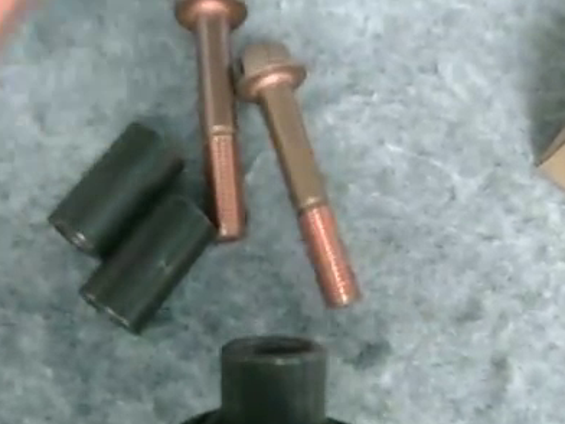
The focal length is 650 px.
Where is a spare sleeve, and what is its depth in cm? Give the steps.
Location: (114, 186)
Endpoints: (72, 243), (166, 137)
Size in the image = √((166 - 72)² + (243 - 137)²) = 142 px
Physical size ≈ 3.6 cm
Depth = focal length · physical size / size in the image = 650 · 3.6 / 142 = 16.5 cm
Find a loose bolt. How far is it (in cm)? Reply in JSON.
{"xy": [212, 101], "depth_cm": 17.7}
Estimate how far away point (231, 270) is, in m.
0.175
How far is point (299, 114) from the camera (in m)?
0.180
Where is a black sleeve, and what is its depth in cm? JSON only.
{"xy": [273, 382], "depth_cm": 11.1}
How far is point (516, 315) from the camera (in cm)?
18.5
